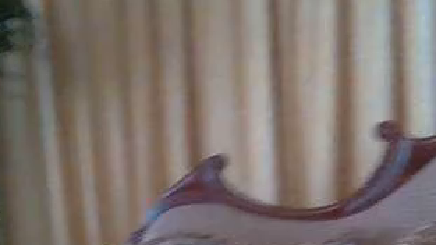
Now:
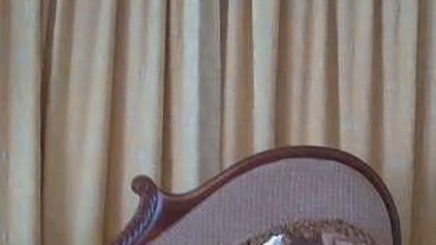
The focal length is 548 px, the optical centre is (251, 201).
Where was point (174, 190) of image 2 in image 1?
[415, 134]
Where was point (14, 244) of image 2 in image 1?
[259, 195]
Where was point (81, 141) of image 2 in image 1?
[313, 92]
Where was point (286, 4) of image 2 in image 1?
out of view
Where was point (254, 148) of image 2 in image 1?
out of view
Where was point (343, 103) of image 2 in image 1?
out of view
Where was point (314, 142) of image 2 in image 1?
out of view
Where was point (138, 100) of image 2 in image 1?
[368, 45]
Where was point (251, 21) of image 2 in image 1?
out of view
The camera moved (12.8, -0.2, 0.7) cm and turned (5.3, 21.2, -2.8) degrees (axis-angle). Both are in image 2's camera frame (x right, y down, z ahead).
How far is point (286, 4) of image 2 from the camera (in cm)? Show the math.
Match in image 1: out of view, so can't triangulate
Depth ≈ 224.2 cm
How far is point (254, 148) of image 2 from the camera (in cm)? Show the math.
Match in image 1: out of view, so can't triangulate
Depth ≈ 225.0 cm
